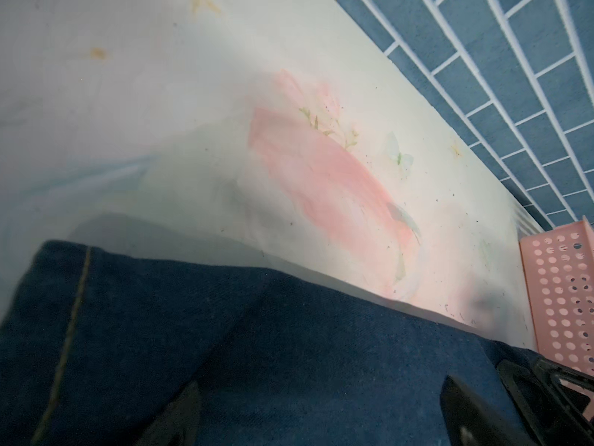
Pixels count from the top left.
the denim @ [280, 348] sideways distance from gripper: 1.8 centimeters to the left
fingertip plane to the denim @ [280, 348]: 3.0 centimeters
